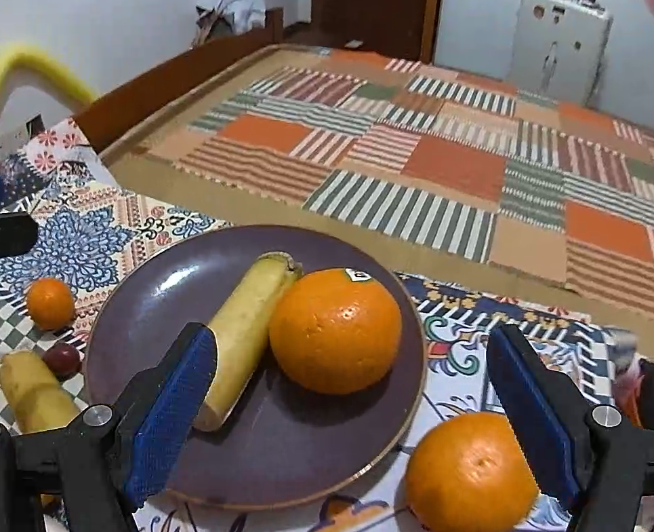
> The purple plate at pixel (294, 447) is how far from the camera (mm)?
195 mm
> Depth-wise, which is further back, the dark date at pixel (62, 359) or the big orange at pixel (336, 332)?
the dark date
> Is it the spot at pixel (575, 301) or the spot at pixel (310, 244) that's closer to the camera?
the spot at pixel (310, 244)
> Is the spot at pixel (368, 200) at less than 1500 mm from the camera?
yep
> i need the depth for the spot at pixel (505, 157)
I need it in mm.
765 mm
